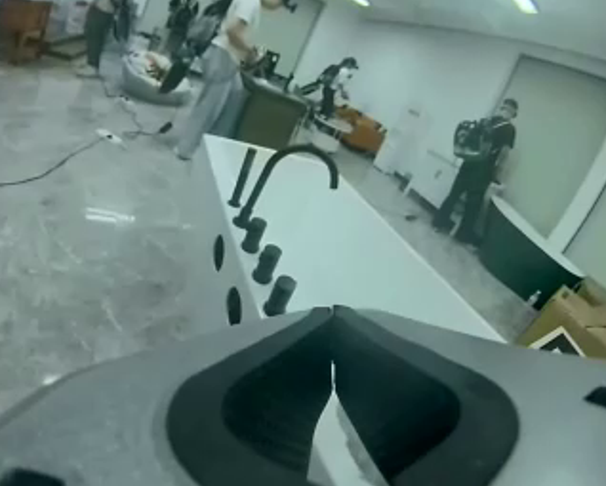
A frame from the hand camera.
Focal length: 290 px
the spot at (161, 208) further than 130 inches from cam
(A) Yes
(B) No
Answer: (B)
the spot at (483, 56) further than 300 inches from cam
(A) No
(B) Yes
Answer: (A)
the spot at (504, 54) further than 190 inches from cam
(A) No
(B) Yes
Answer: (A)
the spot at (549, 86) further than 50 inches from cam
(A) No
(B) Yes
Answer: (B)
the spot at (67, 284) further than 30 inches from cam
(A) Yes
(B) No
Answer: (A)
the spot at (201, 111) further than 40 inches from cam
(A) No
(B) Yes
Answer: (B)
